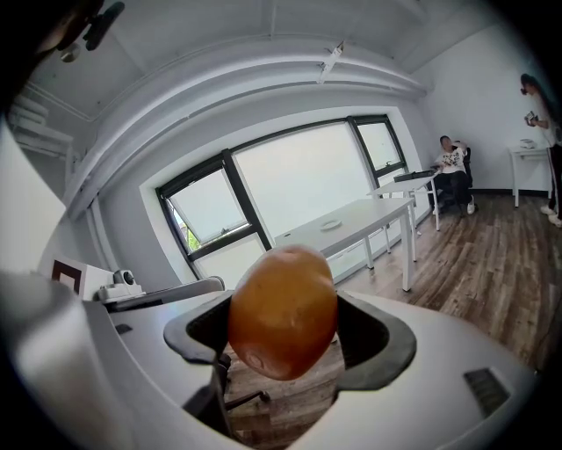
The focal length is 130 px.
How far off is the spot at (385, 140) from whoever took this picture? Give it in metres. About 1.613 m
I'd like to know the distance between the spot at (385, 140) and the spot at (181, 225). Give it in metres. About 3.228 m
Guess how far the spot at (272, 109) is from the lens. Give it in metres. About 1.033 m
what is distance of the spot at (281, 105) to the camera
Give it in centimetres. About 104.0 cm
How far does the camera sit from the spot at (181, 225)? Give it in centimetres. About 142.5 cm
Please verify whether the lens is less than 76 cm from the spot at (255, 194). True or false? False
